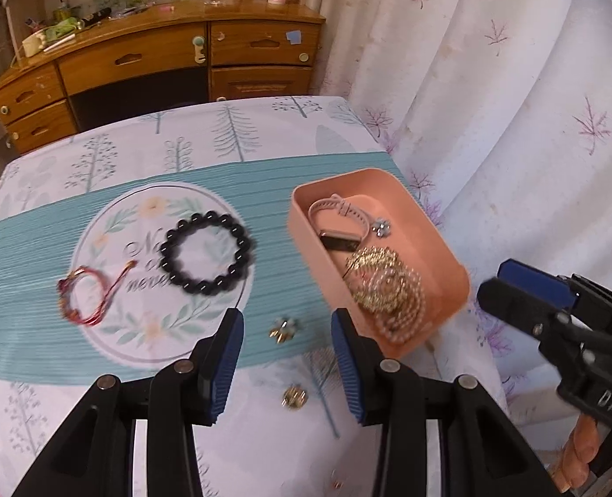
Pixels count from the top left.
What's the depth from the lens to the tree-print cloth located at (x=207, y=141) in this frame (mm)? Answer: In this image, the depth of the tree-print cloth located at (x=207, y=141) is roughly 327 millimetres.
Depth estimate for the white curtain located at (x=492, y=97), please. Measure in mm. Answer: Looking through the camera, the white curtain located at (x=492, y=97) is about 297 millimetres away.
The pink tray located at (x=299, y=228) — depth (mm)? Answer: From the viewpoint of this photo, the pink tray located at (x=299, y=228) is 250 millimetres away.
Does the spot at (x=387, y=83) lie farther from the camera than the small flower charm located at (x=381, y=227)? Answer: Yes.
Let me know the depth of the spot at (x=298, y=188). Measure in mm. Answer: Looking through the camera, the spot at (x=298, y=188) is about 251 millimetres away.
